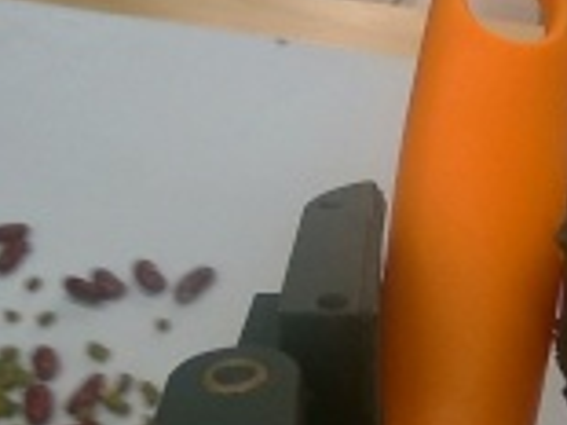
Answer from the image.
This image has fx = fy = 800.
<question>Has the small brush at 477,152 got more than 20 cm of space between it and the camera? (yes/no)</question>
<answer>no</answer>
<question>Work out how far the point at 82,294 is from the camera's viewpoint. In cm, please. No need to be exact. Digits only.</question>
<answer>29</answer>
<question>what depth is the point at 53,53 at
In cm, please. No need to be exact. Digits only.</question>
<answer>45</answer>
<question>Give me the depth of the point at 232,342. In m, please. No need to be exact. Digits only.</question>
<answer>0.27</answer>
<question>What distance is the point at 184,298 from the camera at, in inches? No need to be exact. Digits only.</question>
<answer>11</answer>
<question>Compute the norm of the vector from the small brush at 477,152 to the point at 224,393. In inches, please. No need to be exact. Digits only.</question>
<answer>2</answer>
